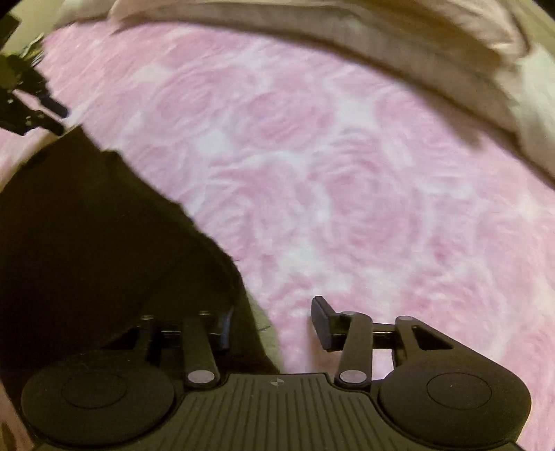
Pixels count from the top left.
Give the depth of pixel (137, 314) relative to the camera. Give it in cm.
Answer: The depth is 18.0 cm.
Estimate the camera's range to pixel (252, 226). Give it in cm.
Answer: Looks like 23.0 cm.
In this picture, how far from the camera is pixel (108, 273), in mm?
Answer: Approximately 183 mm.
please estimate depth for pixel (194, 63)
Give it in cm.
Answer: Roughly 30.6 cm.
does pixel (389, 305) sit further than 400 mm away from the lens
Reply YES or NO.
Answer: NO
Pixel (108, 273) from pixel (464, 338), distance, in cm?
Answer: About 32.9 cm.
